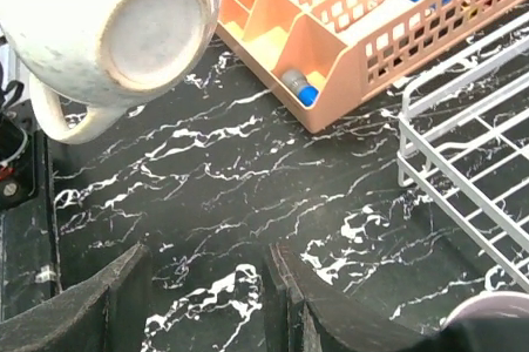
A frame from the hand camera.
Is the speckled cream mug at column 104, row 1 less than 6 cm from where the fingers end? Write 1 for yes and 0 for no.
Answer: 0
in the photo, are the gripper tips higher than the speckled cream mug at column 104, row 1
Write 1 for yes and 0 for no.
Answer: 0
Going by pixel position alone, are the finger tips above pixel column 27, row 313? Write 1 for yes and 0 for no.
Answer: 1
